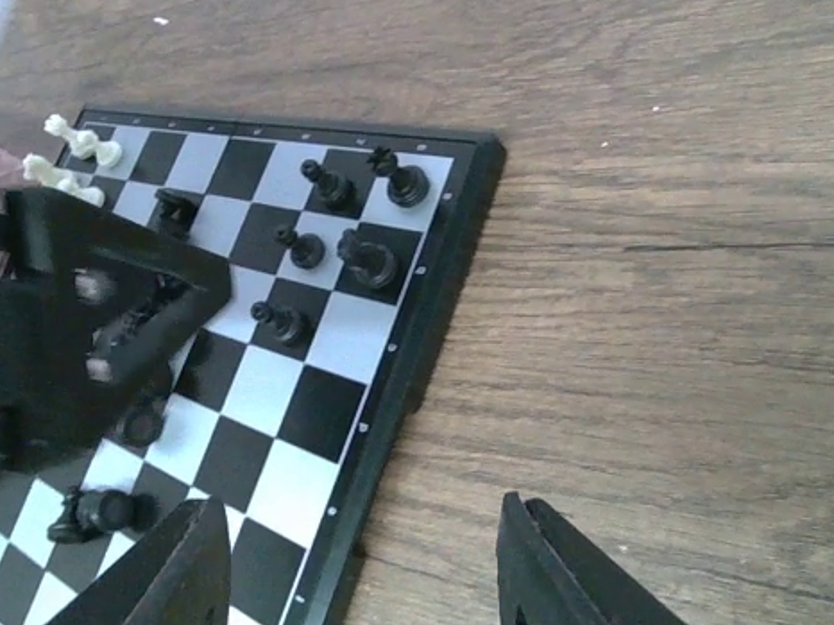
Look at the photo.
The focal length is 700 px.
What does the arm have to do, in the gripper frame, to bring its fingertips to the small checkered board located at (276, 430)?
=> Left: 1.3 in, down: 3.8 in, forward: 6.1 in
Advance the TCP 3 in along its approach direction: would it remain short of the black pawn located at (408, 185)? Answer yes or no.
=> Yes
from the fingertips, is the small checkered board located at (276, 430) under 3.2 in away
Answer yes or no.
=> No
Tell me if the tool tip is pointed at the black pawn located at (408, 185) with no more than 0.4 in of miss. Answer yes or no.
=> No
